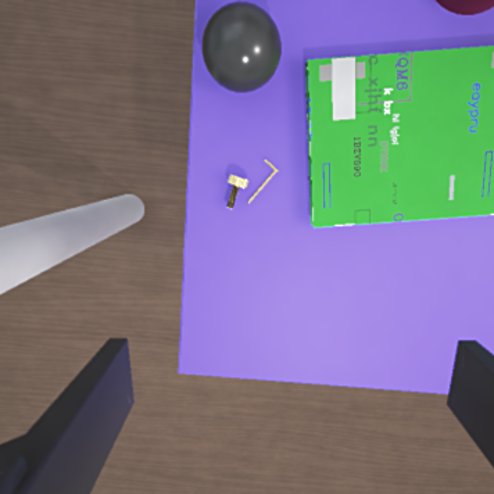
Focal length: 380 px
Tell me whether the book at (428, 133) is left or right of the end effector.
right
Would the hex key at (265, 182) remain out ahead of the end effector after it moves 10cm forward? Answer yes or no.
yes
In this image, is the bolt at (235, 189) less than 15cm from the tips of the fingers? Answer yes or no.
no
